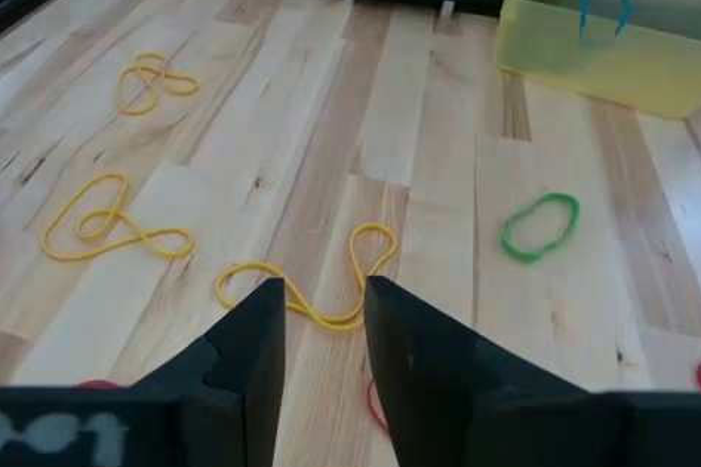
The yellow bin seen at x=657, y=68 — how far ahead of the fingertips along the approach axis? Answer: Around 309 mm forward.
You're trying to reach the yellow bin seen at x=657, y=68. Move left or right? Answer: The answer is right.
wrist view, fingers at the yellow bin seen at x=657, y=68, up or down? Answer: Go up to aim at the yellow bin seen at x=657, y=68.
